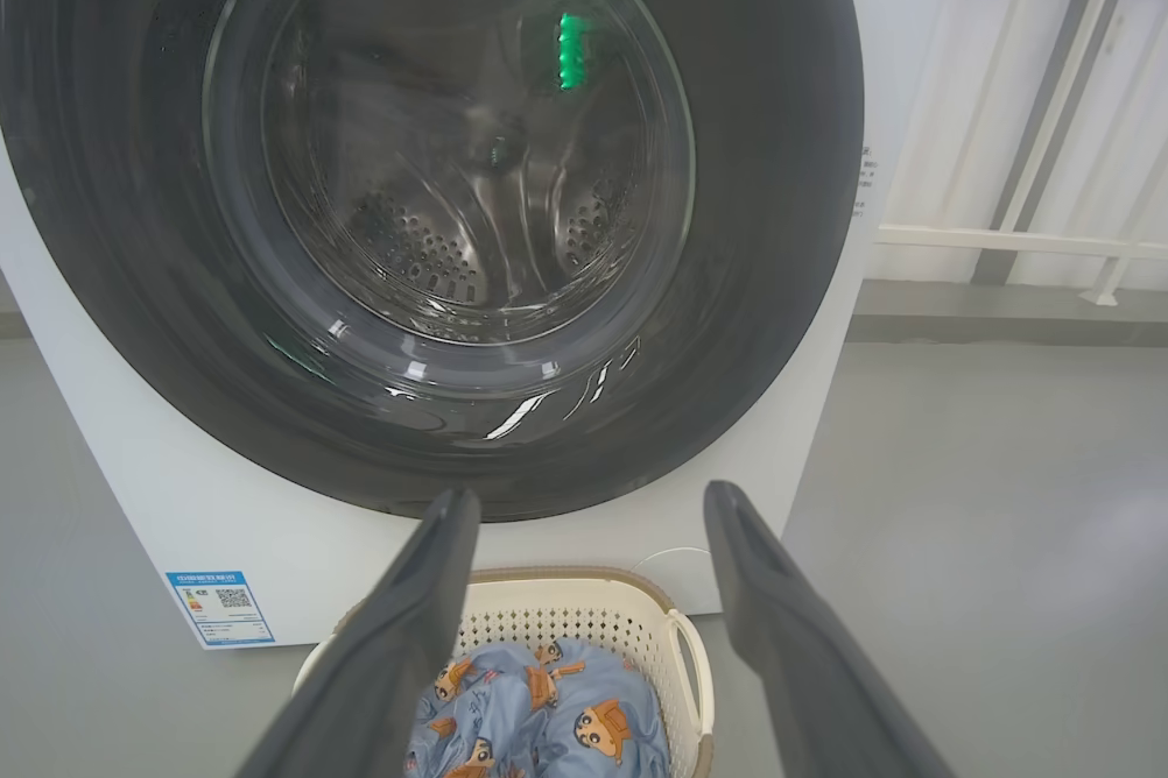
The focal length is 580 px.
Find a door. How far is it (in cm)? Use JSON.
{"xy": [781, 224], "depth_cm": 37.0}
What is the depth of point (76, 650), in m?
0.590
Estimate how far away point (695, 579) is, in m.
0.619
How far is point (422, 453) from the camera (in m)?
0.439
